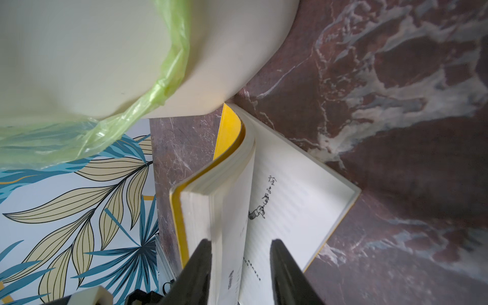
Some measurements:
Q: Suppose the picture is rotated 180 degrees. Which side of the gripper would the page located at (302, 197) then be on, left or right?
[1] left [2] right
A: 1
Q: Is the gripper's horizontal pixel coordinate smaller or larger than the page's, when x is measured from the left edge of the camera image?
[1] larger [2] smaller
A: 2
